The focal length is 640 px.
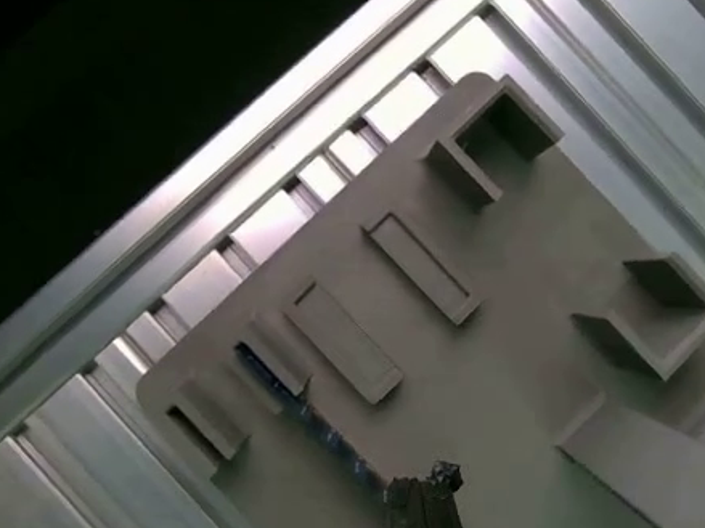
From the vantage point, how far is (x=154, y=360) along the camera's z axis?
0.28 meters

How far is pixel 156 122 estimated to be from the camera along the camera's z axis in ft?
3.46

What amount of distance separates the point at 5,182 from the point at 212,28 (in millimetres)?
423

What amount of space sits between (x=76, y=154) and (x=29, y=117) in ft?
0.32

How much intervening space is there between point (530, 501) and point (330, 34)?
0.22 m

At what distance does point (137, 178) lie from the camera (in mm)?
1054

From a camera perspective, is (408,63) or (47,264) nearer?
(408,63)

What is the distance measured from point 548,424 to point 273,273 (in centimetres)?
13.4

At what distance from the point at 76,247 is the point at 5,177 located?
163mm

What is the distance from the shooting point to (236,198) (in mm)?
280

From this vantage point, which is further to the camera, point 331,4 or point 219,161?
point 331,4

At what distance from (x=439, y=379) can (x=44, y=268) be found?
0.95 metres

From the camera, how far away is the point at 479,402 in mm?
272

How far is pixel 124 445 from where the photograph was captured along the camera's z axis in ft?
0.91

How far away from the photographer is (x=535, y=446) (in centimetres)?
27.2

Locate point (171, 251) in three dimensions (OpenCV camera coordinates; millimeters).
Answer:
(-79, -6, 281)

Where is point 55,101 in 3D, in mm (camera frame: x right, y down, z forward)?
(-489, -268, 1054)

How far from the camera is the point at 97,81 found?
1.06m

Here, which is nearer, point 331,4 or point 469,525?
point 469,525

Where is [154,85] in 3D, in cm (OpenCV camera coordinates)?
(-32.7, -29.6, 105.6)

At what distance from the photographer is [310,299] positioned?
26.5cm
